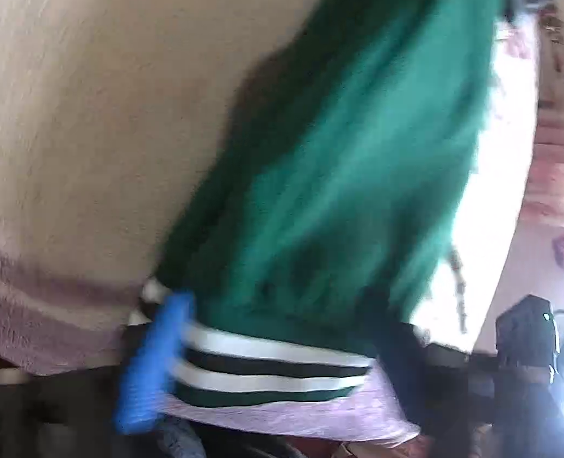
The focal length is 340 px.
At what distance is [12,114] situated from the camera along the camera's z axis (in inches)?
4.24

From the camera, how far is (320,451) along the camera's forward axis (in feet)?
4.504

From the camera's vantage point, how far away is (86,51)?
0.123 metres

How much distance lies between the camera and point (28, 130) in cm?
11.5

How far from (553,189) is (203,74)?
1.819 meters

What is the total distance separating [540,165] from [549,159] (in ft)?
0.220

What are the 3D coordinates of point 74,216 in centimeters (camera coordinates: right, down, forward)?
(-10.0, -0.5, 14.0)

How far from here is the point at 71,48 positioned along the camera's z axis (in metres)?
0.118

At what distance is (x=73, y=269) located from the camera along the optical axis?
0.475ft

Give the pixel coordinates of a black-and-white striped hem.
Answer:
[277,362]

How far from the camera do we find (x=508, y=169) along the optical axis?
57.9cm

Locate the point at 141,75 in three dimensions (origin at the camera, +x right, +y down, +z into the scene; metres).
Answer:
(-0.071, -0.077, 0.145)

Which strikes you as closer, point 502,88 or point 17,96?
point 17,96

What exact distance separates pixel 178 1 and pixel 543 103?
207.5cm

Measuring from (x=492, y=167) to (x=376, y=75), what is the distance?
0.494m

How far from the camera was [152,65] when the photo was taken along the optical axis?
14.7cm

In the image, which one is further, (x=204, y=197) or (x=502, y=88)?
(x=502, y=88)

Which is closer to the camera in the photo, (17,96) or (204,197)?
(17,96)
